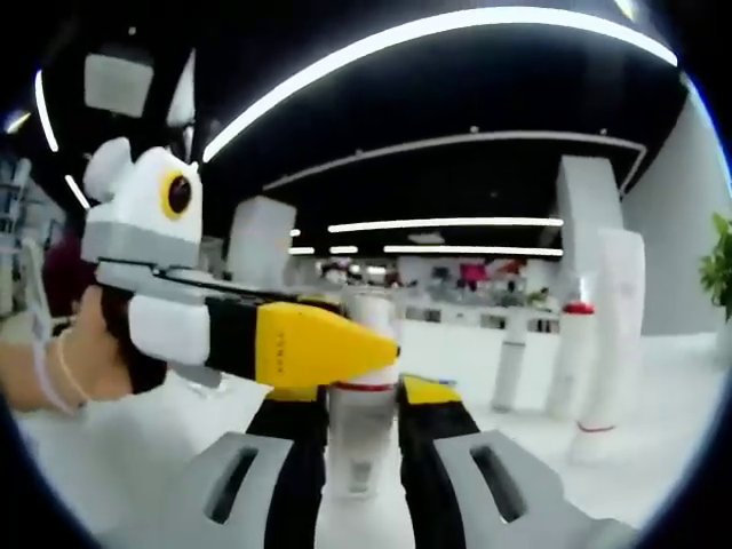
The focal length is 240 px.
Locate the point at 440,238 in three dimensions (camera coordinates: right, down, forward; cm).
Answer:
(158.6, -70.8, 479.3)

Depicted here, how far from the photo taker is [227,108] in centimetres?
207.4

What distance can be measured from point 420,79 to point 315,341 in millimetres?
2555

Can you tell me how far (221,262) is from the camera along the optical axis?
13.608 ft

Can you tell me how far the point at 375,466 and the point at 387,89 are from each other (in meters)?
2.71

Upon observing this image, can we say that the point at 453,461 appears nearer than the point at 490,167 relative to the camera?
Yes

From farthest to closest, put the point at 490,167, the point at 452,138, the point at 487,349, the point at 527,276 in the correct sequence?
1. the point at 527,276
2. the point at 490,167
3. the point at 452,138
4. the point at 487,349

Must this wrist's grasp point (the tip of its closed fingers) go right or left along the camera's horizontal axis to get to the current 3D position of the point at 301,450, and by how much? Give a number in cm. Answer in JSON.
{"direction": "left", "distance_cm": 2.9}

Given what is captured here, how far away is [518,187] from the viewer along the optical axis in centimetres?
301.6

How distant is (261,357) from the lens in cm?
6.5

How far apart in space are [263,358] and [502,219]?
15.035 ft

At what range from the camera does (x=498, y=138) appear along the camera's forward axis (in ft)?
6.99

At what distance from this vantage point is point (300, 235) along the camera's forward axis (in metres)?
5.32

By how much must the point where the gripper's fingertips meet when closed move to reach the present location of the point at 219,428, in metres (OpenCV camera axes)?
(-0.134, 0.076, 0.019)

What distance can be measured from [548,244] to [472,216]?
1722 millimetres

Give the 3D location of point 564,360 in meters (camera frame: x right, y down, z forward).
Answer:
(0.212, 0.093, 0.179)

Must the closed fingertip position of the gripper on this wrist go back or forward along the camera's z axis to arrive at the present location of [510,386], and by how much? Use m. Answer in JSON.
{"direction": "forward", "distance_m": 0.081}

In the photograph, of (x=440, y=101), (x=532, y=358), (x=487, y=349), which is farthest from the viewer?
(x=440, y=101)

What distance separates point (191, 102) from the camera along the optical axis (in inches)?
22.74

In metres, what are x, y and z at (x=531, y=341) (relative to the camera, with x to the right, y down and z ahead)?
(0.527, 0.216, 0.610)

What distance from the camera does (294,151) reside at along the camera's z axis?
3.27m

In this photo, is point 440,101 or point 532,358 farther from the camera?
point 440,101

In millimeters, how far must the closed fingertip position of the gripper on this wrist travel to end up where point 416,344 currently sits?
485

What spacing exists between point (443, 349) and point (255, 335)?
0.54m

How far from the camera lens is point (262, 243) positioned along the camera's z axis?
4.25 meters

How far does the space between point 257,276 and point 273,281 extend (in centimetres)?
32.8

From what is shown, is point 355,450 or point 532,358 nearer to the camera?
point 355,450
